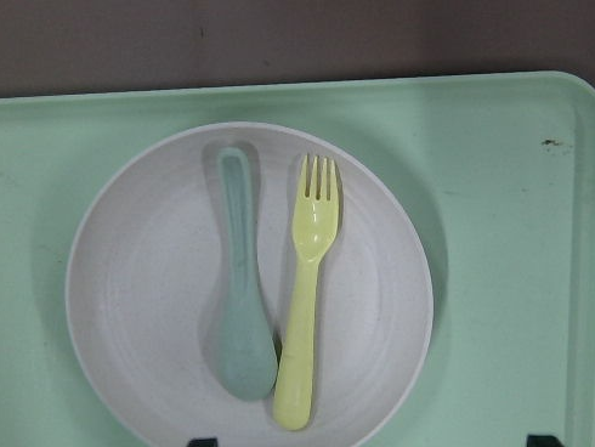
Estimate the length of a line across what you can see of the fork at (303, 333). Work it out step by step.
True size ≈ 15.9 cm
Edge pixels: (293, 429), (322, 156)
Size in pixels = √((322 − 293)² + (429 − 156)²) = 275 px
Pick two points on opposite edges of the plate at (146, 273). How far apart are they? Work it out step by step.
True size ≈ 19.8 cm
Edge pixels: (74, 241), (425, 355)
Size in pixels = √((425 − 74)² + (355 − 241)²) = 369 px
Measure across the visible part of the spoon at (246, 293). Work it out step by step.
True size ≈ 14.1 cm
Edge pixels: (246, 158), (247, 400)
Size in pixels = √((247 − 246)² + (400 − 158)²) = 242 px
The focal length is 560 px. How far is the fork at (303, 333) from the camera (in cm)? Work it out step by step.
Depth = focal length × true size / size in pixels = 560 × 15.9 / 275 = 32.4 cm
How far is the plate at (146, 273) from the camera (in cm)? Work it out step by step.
Depth = focal length × true size / size in pixels = 560 × 19.8 / 369 = 30.0 cm
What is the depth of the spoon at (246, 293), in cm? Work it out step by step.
Depth = focal length × true size / size in pixels = 560 × 14.1 / 242 = 32.6 cm
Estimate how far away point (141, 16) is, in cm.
29.9
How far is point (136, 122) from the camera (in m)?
0.310
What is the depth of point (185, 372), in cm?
33.4
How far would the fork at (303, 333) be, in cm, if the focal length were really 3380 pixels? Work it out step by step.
Depth = focal length × true size / size in pixels = 3380 × 15.9 / 275 = 195.4 cm
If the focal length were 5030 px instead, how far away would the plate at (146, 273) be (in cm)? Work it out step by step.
Depth = focal length × true size / size in pixels = 5030 × 19.8 / 369 = 269.9 cm
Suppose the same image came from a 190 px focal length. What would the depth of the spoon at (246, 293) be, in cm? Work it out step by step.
Depth = focal length × true size / size in pixels = 190 × 14.1 / 242 = 11.1 cm
